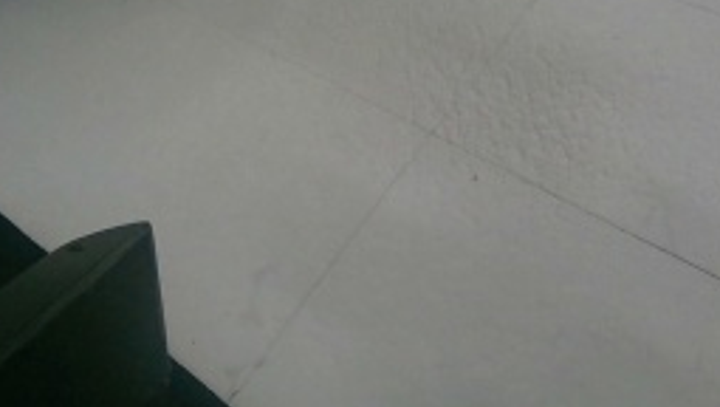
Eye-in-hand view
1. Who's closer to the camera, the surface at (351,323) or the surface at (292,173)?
The surface at (351,323).
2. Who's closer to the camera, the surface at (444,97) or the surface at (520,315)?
The surface at (520,315).
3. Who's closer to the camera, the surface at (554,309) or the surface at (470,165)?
The surface at (554,309).
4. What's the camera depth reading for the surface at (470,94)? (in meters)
0.218 m.
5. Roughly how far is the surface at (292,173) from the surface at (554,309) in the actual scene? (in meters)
0.101 m.
